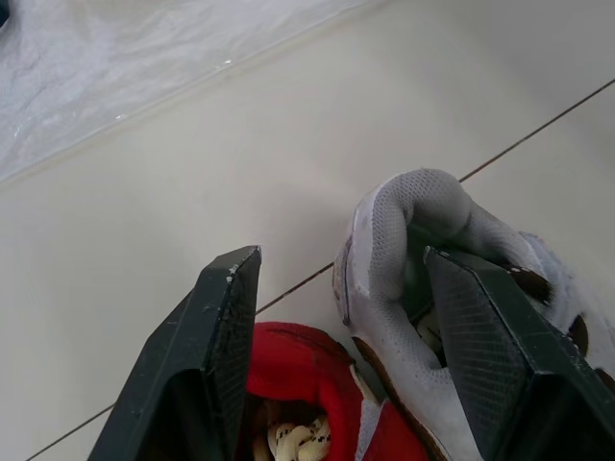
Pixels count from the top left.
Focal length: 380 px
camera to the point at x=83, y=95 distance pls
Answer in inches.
8.3 inches
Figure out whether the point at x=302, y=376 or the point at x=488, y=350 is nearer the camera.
the point at x=488, y=350
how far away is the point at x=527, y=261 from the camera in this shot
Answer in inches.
4.0 inches
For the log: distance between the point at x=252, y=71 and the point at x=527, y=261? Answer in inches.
6.1 inches
